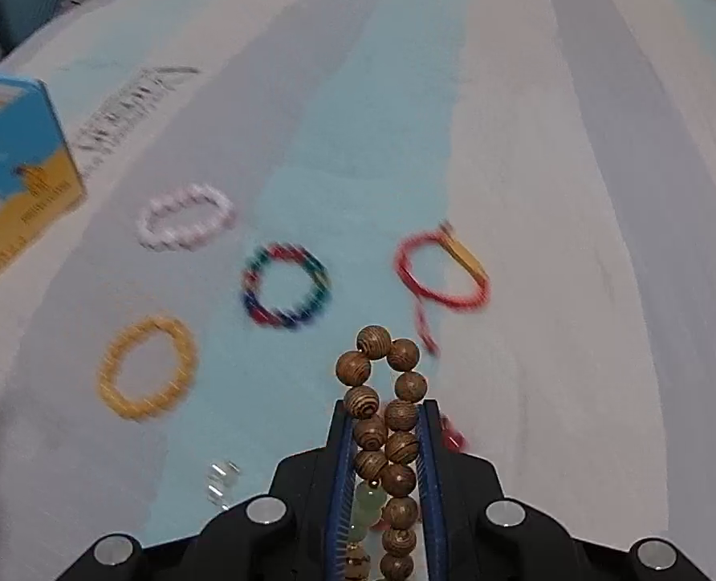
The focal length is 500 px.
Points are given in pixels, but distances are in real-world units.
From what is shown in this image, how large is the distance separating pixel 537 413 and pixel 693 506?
0.116 meters

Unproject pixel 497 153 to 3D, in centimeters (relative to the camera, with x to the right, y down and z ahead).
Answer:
(12.8, -12.7, 43.3)

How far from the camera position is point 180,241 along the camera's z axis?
354 mm

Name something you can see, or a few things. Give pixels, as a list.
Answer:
- wooden bead bracelet (390, 456)

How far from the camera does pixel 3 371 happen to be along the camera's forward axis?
28.3 centimetres

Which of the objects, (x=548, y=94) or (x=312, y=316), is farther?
(x=548, y=94)

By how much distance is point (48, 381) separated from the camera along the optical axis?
0.281 metres

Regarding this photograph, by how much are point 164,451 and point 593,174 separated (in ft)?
1.366

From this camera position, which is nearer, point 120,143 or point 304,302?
point 304,302

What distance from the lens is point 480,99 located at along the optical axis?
0.504 meters

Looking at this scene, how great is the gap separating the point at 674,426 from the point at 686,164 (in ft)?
1.067

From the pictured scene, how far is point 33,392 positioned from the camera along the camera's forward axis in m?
0.275

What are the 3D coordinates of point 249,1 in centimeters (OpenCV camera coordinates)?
(-19.7, -50.3, 74.3)

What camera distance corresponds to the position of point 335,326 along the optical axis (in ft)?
1.015

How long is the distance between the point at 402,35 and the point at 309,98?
0.715 feet

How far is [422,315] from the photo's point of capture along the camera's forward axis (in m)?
0.310

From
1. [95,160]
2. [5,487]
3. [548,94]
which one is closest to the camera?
[5,487]

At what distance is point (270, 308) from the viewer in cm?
31.9
